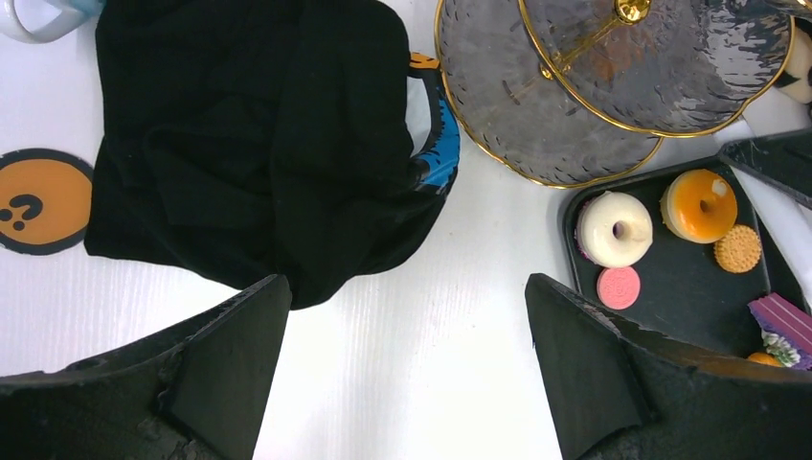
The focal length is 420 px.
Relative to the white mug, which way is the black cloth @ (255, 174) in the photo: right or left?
Right
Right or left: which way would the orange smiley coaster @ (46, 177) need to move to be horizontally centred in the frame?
Right
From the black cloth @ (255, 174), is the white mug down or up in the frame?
Up
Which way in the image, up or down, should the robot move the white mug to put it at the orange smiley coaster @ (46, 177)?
Down
